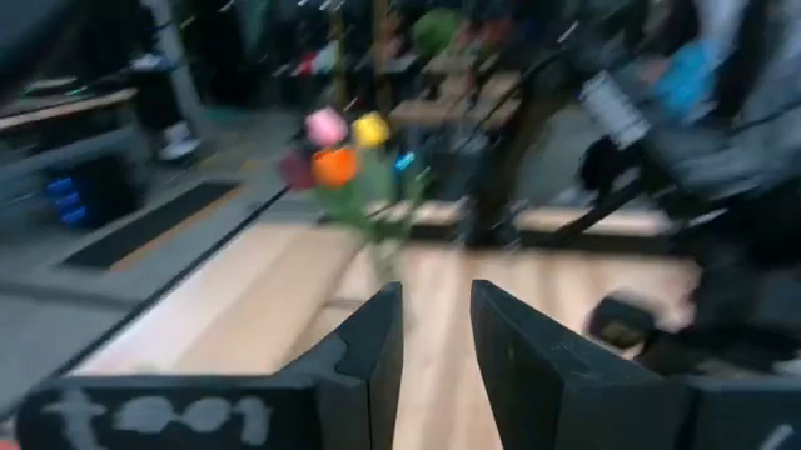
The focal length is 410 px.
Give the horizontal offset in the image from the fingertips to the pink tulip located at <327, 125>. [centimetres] left 10.6
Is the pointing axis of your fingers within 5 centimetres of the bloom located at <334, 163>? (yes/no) No.
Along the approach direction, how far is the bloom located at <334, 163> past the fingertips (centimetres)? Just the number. 32.9
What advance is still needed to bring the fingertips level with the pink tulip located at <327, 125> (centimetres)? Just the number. 41.8
